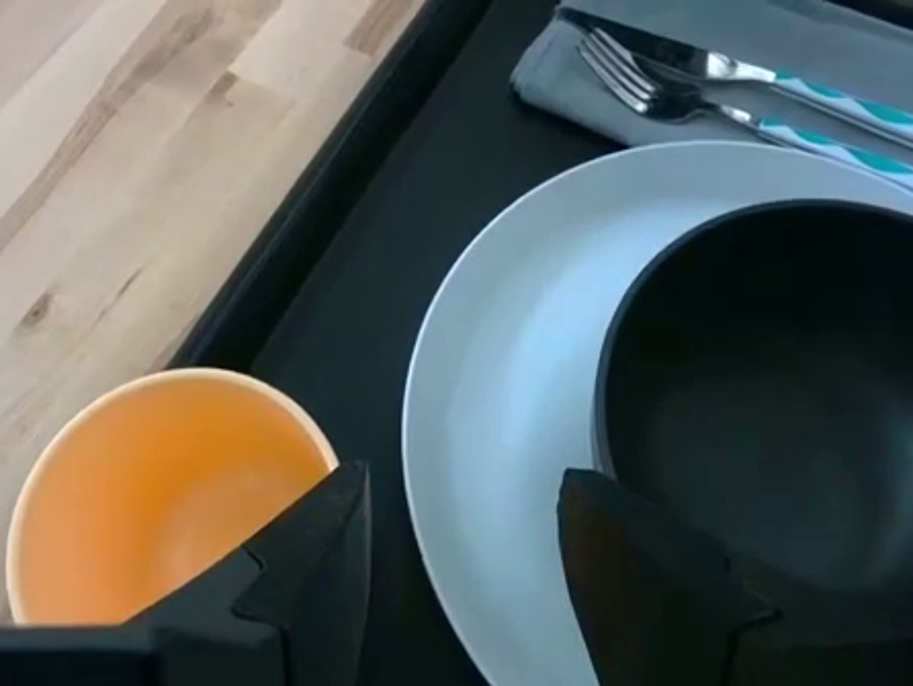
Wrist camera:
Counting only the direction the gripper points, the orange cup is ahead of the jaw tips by 11.3 cm.
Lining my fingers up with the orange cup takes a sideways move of 10.2 cm left.
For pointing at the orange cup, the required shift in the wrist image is down.
